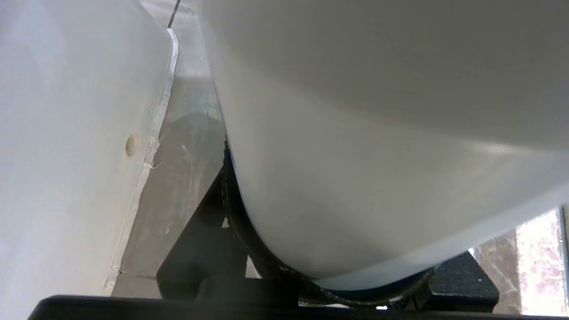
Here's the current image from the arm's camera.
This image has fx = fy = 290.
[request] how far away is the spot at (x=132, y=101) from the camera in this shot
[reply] ~9.4 inches
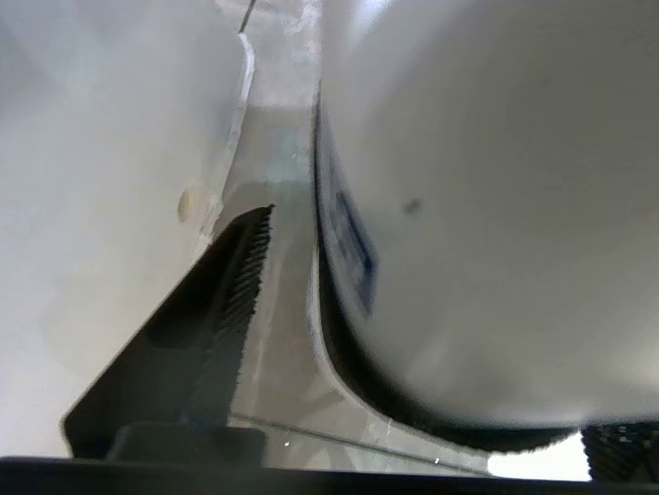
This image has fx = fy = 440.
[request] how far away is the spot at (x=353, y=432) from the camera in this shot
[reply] ~8.9 inches
